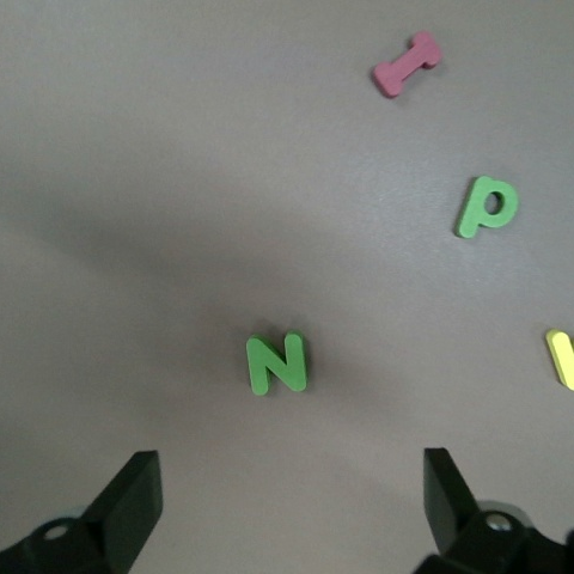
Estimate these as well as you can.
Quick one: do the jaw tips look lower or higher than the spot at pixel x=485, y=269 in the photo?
Lower.

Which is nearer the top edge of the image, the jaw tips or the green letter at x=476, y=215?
The green letter at x=476, y=215.

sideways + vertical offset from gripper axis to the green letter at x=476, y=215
Right by 8.9 centimeters; up by 8.8 centimeters.

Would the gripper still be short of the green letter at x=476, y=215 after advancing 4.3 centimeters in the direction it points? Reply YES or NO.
YES.

